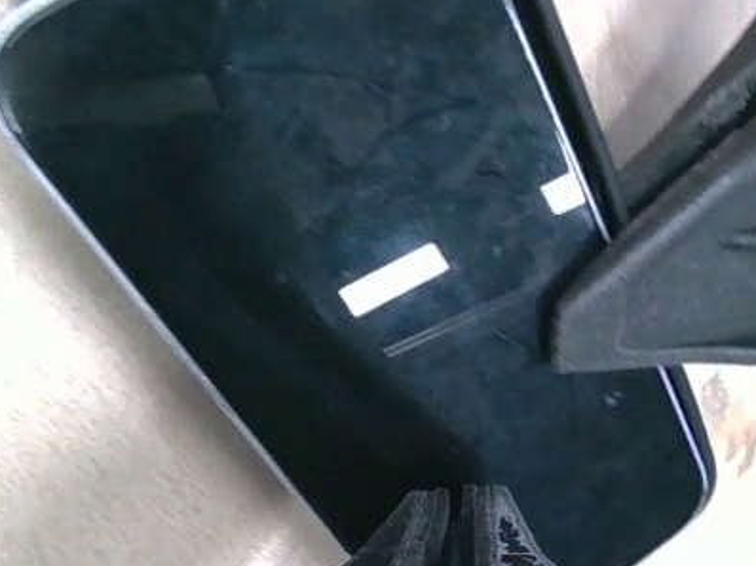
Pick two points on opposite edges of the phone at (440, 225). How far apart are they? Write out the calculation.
Real span ~ 7.6 cm
Opposite edges: (165, 332), (606, 162)
Span in pixels = sqrt((606 - 165)**2 + (332 - 162)**2) = 473 px
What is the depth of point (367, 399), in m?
0.14
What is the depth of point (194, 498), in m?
0.14
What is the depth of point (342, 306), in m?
0.13
